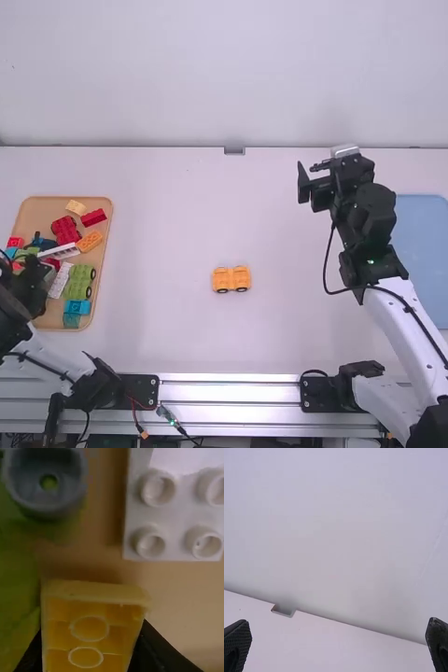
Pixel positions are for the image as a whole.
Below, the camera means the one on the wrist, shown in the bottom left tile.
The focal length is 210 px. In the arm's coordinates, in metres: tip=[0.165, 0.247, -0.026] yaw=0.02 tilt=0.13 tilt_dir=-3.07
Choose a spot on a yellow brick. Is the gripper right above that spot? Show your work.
Yellow brick: at (89, 628)
Spot straight below the gripper: (85, 621)
Offset right in the image ≈ 0.003 m
Offset up in the image ≈ 0.019 m (as if seen from straight overhead; perspective puts the point's pixel below the landing spot)
Image right, in the arm's axes = (cos(yaw), sin(yaw)) = (cos(0.02), sin(0.02)) = (1.000, 0.020)
Image up, in the arm's axes = (-sin(yaw), cos(yaw)) = (-0.020, 1.000)
Move = offset right × image right + offset up × image up = 0.003 × (1.000, 0.020) + 0.019 × (-0.020, 1.000) = (0.003, 0.019) m
New position = tip + move = (0.165, 0.247) + (0.003, 0.019) = (0.168, 0.266) m
Length of the move = √(0.003² + 0.019²) = 0.019 m
Lined up (within 0.02 m)? 0.019 < 0.02, so yes
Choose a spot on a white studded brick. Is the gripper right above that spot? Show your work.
White studded brick: at (182, 495)
Spot straight below the gripper: (85, 621)
Offset right in the image ≈ 0.028 m
Offset up in the image ≈ 0.059 m
Image right, in the arm's axes = (cos(yaw), sin(yaw)) = (cos(0.02), sin(0.02)) = (1.000, 0.020)
Image up, in the arm's axes = (-sin(yaw), cos(yaw)) = (-0.020, 1.000)
Move = offset right × image right + offset up × image up = 0.028 × (1.000, 0.020) + 0.059 × (-0.020, 1.000) = (0.027, 0.060) m
New position = tip + move = (0.165, 0.247) + (0.027, 0.060) = (0.192, 0.307) m
Length of the move = √(0.027² + 0.060²) = 0.066 m
Lined up (within 0.02 m)? 0.066 ≥ 0.02, so no
